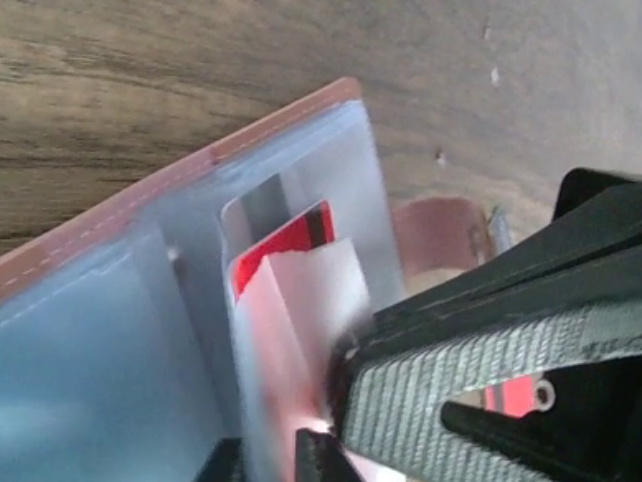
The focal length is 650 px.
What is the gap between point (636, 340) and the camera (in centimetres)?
9.7

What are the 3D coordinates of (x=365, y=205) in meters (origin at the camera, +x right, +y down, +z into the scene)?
(0.011, -0.009, 0.168)

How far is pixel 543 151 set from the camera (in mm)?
318

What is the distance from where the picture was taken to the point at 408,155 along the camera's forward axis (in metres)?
0.197

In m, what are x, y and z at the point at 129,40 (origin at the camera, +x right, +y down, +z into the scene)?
(-0.033, -0.034, 0.108)

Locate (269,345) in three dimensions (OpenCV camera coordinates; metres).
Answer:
(-0.008, 0.015, 0.095)

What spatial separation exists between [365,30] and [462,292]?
9.6 cm

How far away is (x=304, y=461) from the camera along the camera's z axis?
0.082m

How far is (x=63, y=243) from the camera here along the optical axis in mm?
98

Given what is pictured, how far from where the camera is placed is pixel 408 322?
0.101 m

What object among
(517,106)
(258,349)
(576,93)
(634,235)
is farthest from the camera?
(576,93)

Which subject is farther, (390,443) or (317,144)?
(317,144)

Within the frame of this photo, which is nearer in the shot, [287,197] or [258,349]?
[258,349]

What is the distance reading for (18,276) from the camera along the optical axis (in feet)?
0.301

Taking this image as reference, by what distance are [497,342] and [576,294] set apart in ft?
0.046

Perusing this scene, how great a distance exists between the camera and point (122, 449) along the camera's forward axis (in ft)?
0.355

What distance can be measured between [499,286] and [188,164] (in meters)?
0.058

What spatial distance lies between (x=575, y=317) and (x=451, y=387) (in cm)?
2.0

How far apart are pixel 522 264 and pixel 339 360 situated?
0.122 feet

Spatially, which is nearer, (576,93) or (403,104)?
(403,104)

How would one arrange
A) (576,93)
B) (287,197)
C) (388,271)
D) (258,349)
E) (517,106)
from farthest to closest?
(576,93), (517,106), (388,271), (287,197), (258,349)

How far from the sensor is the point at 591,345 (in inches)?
3.80

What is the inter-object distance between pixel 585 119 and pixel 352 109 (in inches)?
10.41
